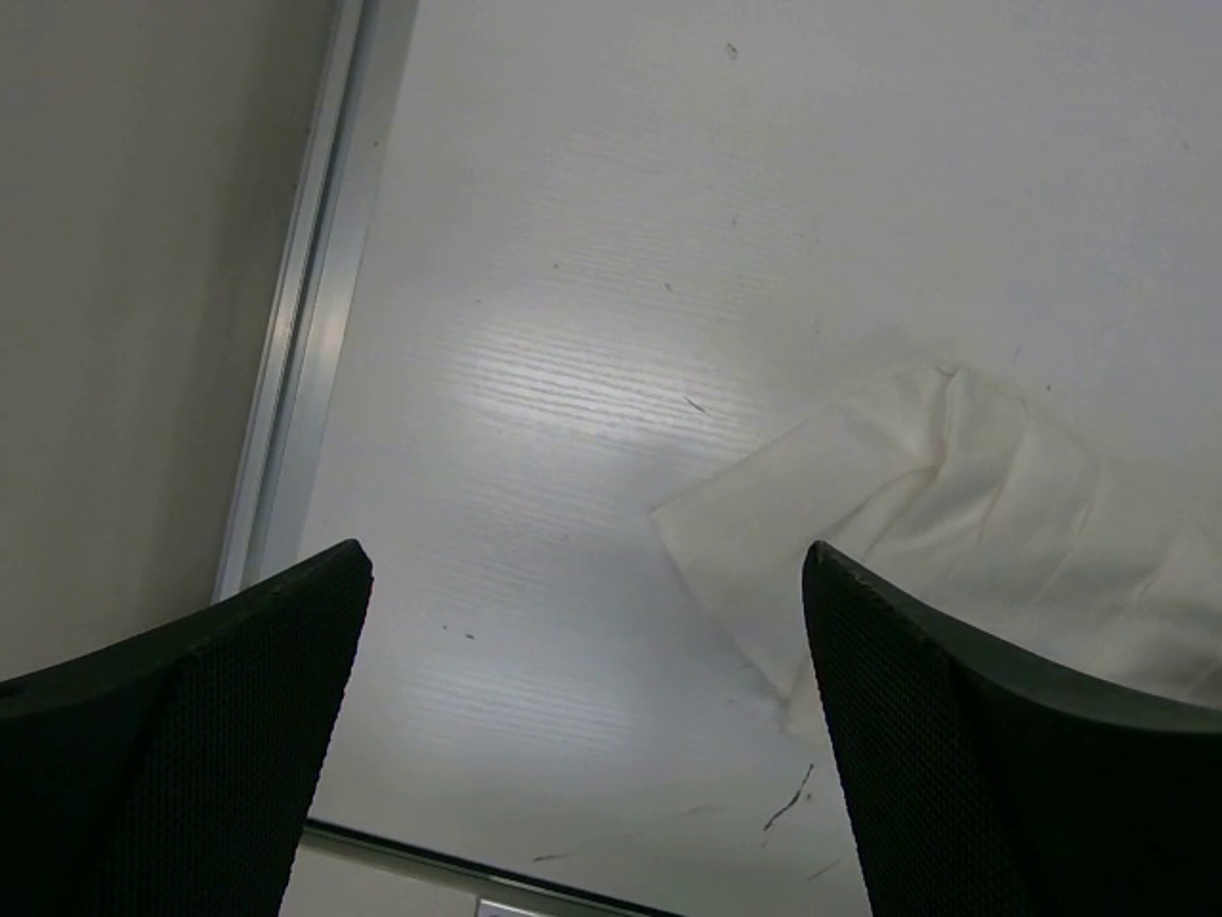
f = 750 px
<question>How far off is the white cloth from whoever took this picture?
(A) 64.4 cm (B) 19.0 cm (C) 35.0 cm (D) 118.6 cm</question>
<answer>(C) 35.0 cm</answer>
